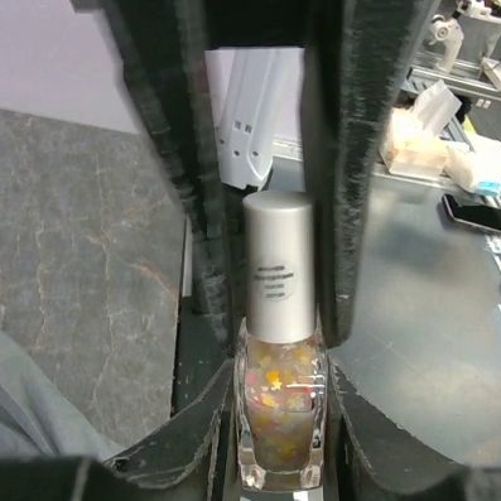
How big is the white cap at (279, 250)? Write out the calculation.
Physical size: about 3.1 cm
Opposite edges: (278, 192), (281, 342)
Size in the image = sqrt((281 - 278)^2 + (342 - 192)^2) = 150 px
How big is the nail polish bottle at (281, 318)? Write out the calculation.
Physical size: about 6.7 cm
Opposite edges: (281, 192), (281, 490)
Size in the image = 490 - 192 = 298 px
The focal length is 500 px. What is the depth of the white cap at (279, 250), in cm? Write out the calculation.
Depth = focal length * physical size / size in the image = 500 * 3.1 / 150 = 10.3 cm
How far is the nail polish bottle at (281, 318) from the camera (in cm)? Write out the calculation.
Depth = focal length * physical size / size in the image = 500 * 6.7 / 298 = 11.2 cm
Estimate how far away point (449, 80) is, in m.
1.213
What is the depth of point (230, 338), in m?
0.108
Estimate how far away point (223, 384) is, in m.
0.127
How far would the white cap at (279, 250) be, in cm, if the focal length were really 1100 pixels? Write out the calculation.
Depth = focal length * physical size / size in the image = 1100 * 3.1 / 150 = 22.7 cm
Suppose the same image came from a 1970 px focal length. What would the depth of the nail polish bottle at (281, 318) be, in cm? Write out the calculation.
Depth = focal length * physical size / size in the image = 1970 * 6.7 / 298 = 44.3 cm
